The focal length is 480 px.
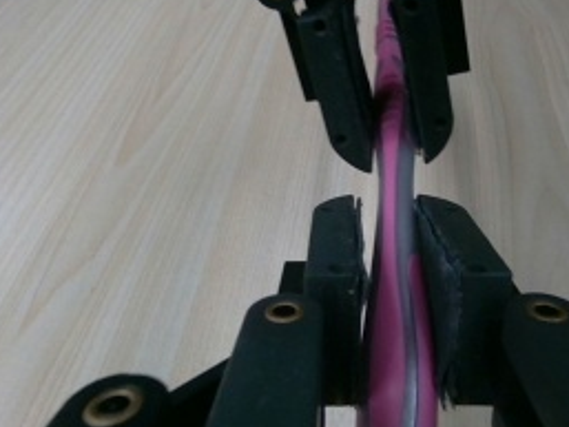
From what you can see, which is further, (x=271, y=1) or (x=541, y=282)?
(x=541, y=282)

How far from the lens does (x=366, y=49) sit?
9.68 inches

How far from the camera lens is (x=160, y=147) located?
0.812 feet

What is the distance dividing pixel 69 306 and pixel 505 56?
8.55 inches

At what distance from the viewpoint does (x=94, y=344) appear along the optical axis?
18.5 cm

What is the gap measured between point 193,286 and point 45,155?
140 mm

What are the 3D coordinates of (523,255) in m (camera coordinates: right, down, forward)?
(0.079, 0.014, 0.151)

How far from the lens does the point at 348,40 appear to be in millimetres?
108

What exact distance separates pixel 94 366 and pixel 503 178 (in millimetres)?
163

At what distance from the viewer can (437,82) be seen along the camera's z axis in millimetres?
102

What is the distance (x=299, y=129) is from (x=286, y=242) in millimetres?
64

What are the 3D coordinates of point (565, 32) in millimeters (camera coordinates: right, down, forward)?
(134, -87, 211)

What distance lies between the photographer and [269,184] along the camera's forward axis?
20.8cm

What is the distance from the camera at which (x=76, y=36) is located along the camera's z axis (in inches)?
14.17

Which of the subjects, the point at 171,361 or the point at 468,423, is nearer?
the point at 468,423

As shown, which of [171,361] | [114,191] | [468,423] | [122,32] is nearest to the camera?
[468,423]

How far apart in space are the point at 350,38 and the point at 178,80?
0.192m

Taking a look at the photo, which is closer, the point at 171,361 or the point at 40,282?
the point at 171,361

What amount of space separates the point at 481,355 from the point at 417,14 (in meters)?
0.066

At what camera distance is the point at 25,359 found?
191mm

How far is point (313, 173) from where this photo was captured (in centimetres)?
20.4

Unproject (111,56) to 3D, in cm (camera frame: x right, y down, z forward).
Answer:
(-11.0, -10.2, 32.5)

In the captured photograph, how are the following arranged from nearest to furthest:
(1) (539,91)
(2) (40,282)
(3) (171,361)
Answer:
(3) (171,361) → (1) (539,91) → (2) (40,282)
